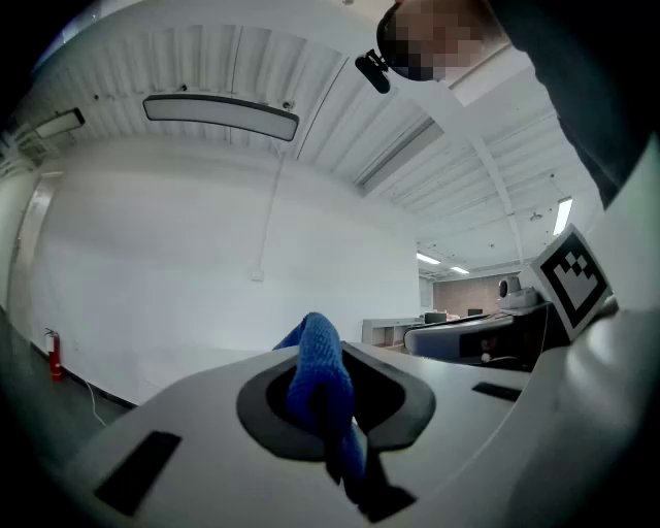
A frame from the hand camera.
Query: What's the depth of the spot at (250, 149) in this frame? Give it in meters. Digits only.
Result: 1.256
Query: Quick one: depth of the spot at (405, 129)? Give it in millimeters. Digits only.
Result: 1007
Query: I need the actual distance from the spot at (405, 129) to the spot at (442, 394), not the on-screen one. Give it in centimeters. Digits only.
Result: 168.5
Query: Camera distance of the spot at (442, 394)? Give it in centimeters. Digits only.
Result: 4.4
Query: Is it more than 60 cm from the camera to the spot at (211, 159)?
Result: Yes.
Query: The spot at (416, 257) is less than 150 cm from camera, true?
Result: No.
